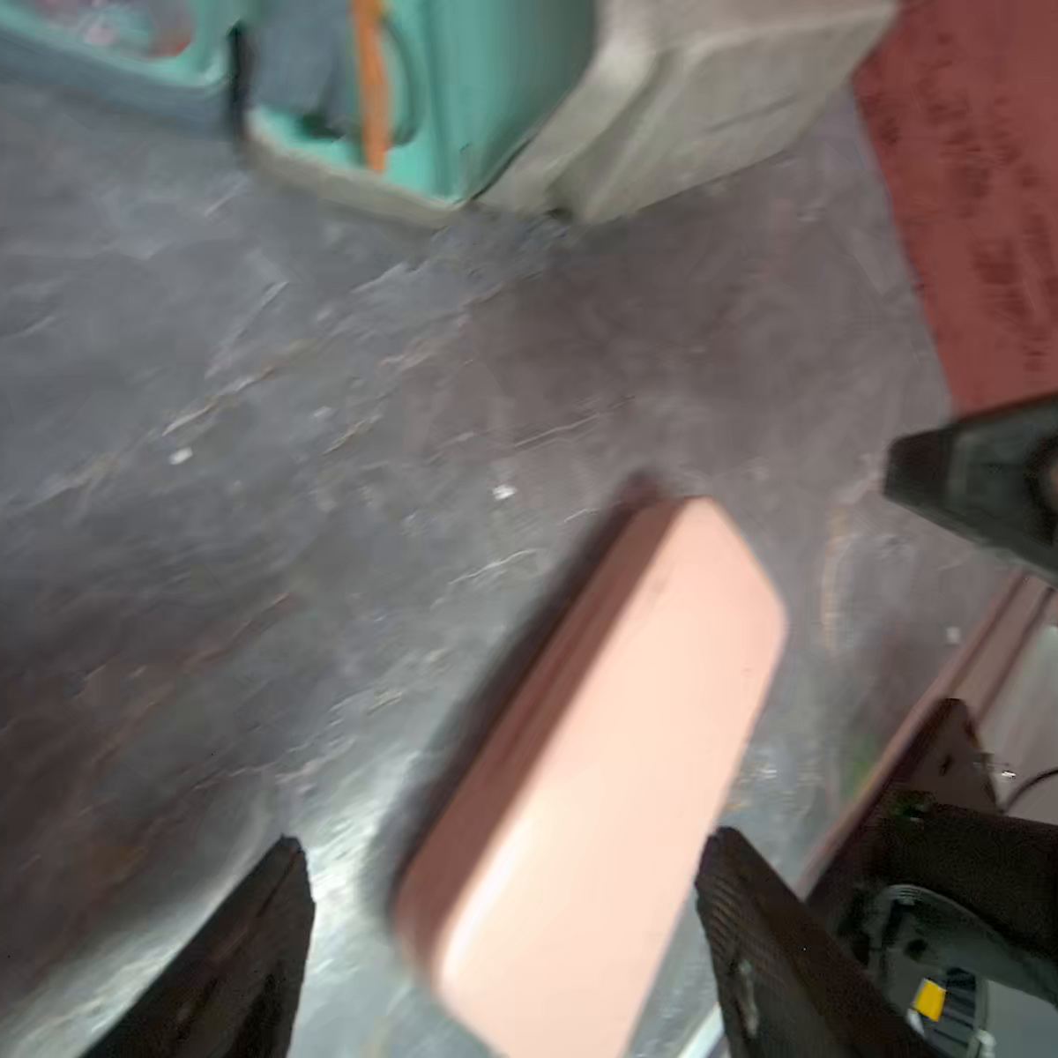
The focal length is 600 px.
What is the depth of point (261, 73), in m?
0.154
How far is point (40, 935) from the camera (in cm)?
12.2
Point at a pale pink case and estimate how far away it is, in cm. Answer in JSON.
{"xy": [547, 883], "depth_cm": 15.3}
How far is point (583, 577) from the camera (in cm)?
21.5
